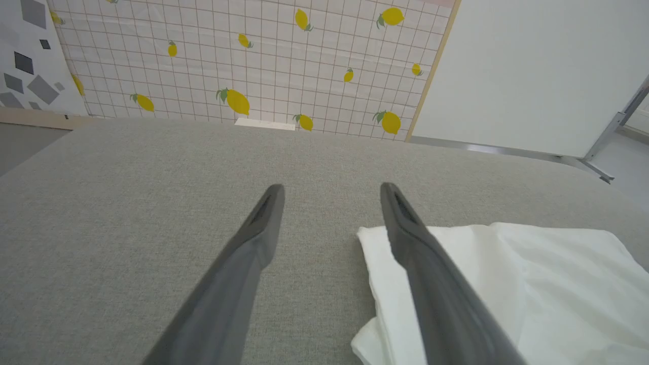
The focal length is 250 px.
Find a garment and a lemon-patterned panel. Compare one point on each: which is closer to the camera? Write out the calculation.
Garment: pixel (533, 283), depth ≈ 24.2 cm
Lemon-patterned panel: pixel (253, 61), depth ≈ 84.5 cm
Depths: 24.2 < 84.5
Closer to the camera: garment
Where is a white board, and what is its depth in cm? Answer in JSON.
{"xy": [537, 71], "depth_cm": 106.3}
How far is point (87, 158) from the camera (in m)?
0.318
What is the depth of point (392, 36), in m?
0.814
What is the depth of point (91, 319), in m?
0.173
